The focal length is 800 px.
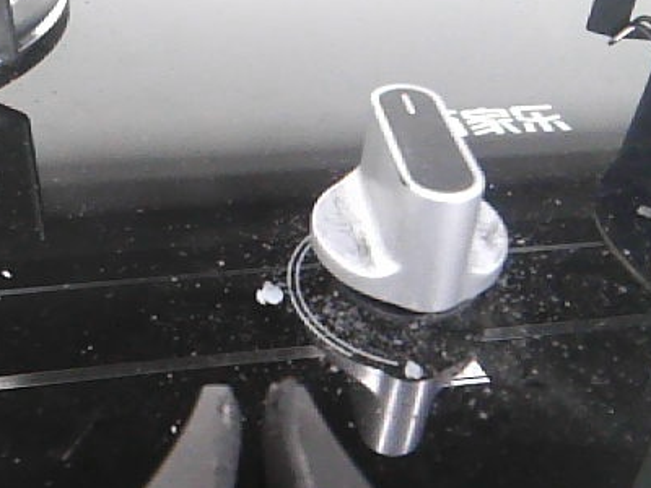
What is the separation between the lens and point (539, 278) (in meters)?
0.20

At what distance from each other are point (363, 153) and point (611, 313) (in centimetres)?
6.6

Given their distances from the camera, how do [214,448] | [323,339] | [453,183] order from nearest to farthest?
[214,448], [453,183], [323,339]

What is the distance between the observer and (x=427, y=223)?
5.93 inches

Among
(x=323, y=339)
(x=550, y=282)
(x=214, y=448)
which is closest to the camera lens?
(x=214, y=448)

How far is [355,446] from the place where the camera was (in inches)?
6.02

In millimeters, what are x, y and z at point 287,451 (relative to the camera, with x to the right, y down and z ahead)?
(-4, 22, 85)

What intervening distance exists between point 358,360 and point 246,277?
36mm

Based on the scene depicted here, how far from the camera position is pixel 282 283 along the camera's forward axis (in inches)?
7.31

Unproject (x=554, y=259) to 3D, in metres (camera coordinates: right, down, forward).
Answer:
(0.055, 0.004, 0.201)

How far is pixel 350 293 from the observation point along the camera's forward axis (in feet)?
0.59

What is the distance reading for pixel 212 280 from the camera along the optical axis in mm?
186

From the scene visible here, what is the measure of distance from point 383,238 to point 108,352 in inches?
2.44

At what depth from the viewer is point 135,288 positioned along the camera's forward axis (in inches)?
7.16

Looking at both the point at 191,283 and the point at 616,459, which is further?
the point at 191,283

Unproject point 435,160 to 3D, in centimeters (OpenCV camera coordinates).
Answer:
(2.1, -1.6, 15.6)

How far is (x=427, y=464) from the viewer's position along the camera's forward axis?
15.1 cm

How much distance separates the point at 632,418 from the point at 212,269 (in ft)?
0.31

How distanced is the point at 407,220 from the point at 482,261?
23 millimetres

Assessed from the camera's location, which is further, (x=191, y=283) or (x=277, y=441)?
(x=191, y=283)

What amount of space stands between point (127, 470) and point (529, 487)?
7.2cm

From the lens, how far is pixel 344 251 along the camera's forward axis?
0.17 m

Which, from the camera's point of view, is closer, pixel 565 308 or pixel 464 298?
pixel 464 298
